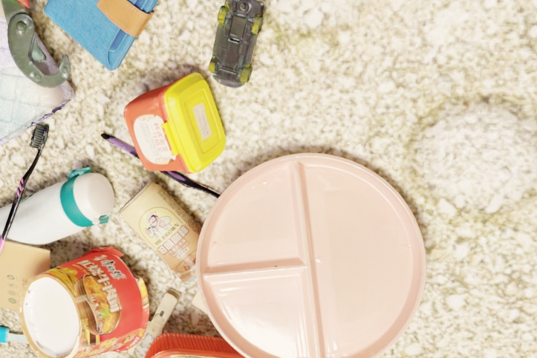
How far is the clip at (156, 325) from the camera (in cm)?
88.8
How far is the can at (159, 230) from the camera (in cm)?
78.5
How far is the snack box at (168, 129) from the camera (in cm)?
70.7
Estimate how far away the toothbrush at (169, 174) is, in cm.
77.4
